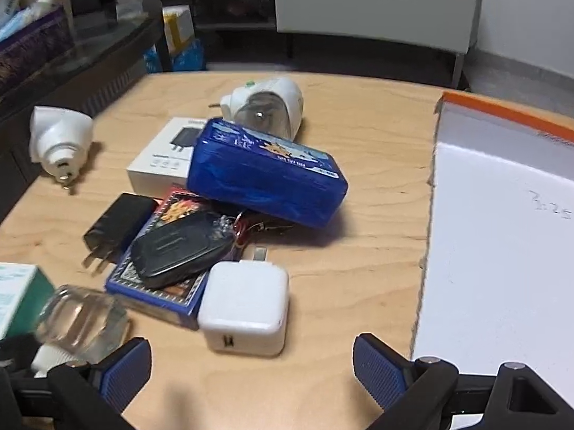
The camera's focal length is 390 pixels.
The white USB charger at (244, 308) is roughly 1.7in across.
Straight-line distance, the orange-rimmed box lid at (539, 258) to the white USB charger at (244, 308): 7.9in.
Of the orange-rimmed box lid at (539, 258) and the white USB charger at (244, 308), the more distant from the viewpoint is the orange-rimmed box lid.
